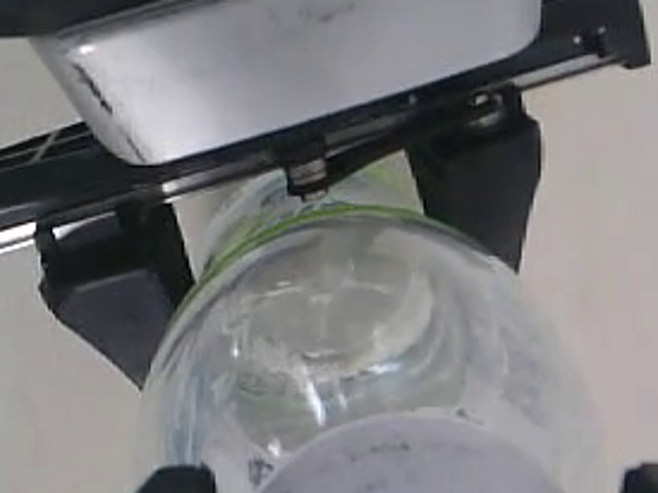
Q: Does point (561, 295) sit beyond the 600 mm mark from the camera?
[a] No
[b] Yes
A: [a] No
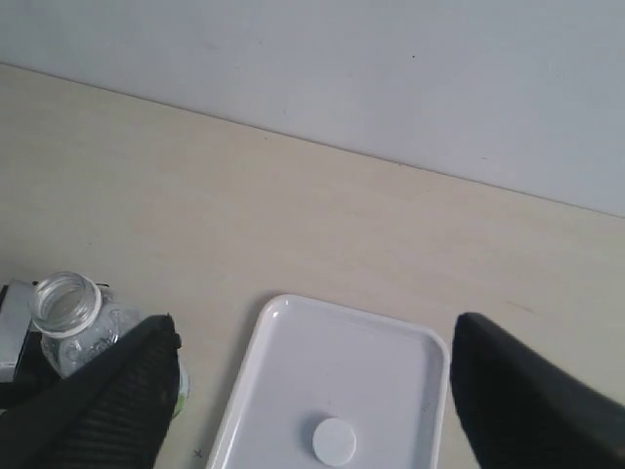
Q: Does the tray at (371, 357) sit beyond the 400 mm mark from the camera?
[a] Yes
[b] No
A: [a] Yes
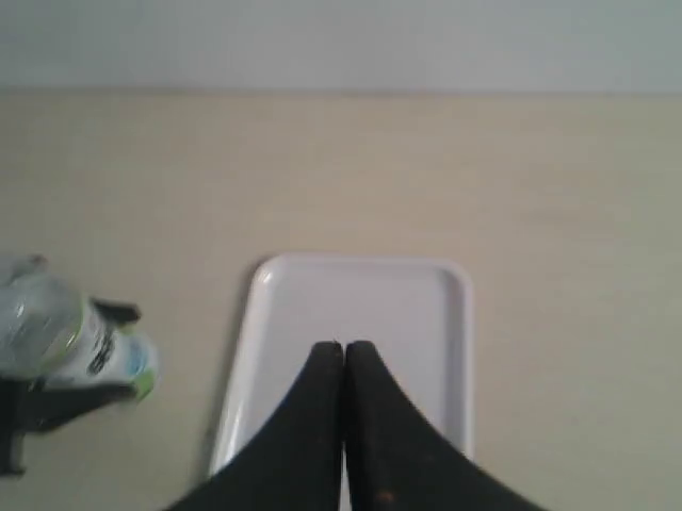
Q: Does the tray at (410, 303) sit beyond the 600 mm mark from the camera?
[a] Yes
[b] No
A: [b] No
